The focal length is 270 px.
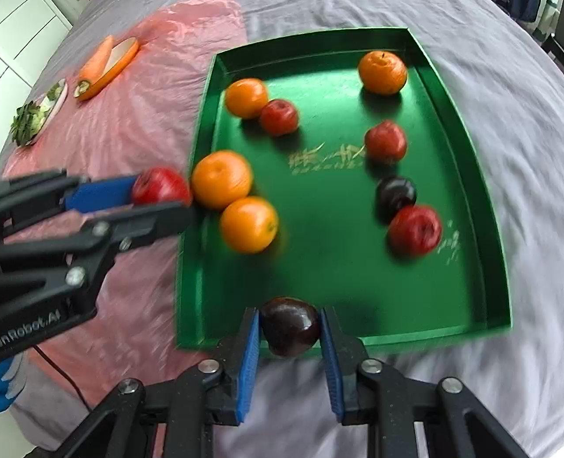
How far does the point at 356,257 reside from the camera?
0.585 ft

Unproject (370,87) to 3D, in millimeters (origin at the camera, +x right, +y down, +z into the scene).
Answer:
(78, -128, 210)

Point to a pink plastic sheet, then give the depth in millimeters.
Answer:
(139, 127), 267 millimeters

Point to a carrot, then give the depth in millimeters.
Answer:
(97, 60), 368 millimeters

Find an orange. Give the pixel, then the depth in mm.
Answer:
(221, 179), 187 mm

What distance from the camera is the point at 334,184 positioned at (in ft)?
0.655

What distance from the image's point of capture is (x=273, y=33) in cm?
28.9

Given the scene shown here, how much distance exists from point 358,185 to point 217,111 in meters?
0.161

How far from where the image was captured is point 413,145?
19.5 cm

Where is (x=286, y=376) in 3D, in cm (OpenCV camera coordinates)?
(0.3, 9.7, 16.0)

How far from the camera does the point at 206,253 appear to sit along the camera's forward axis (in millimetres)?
205

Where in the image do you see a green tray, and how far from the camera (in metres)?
[494, 258], 0.135 metres

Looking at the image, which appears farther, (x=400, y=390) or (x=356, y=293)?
(x=356, y=293)

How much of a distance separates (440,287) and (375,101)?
0.168 m

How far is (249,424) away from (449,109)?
0.285 meters

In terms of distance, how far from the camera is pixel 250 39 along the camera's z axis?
29.3 cm

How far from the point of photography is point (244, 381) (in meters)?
0.074

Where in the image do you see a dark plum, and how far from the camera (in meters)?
[290, 330], 0.106 meters

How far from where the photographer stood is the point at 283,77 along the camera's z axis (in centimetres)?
25.3

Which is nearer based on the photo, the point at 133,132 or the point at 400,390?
the point at 400,390

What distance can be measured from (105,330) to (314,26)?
421 millimetres

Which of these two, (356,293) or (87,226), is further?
(356,293)
